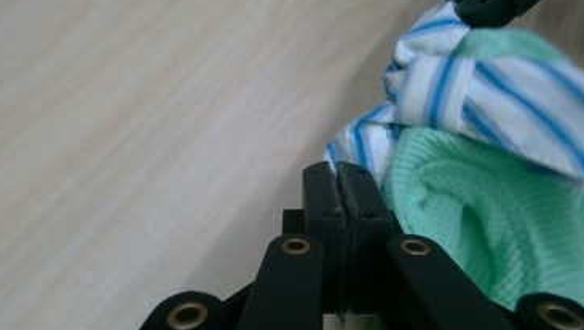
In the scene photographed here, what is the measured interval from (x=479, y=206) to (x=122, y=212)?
12.2 centimetres

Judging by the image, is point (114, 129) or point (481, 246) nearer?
point (481, 246)

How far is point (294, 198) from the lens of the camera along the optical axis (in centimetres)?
13.9

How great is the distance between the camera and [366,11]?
0.626 ft

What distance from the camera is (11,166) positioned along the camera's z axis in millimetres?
135

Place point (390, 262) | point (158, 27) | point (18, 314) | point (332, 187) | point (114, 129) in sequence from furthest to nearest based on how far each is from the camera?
point (158, 27)
point (114, 129)
point (18, 314)
point (332, 187)
point (390, 262)

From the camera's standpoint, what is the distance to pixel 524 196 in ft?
0.304

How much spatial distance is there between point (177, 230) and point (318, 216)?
2.77 inches

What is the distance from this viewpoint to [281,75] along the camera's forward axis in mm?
166

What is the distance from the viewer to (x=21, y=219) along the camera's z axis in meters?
0.126

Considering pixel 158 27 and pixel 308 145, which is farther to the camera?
pixel 158 27

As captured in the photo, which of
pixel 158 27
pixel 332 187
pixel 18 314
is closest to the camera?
pixel 332 187

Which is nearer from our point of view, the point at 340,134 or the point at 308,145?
the point at 340,134

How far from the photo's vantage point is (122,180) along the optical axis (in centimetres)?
13.6

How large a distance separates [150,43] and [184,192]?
79mm

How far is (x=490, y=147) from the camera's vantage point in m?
0.091

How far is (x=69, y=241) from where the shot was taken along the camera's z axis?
4.88 inches

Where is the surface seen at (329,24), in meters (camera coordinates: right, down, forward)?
(0.020, -0.074, 0.184)

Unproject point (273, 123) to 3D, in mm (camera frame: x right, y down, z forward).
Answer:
(-8, -18, 153)

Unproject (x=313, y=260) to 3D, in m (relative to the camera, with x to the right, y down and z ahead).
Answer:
(0.004, 0.019, 0.067)

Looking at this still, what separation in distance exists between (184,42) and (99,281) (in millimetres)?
112

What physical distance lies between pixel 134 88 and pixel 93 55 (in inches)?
1.11

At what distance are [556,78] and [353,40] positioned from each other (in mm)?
103
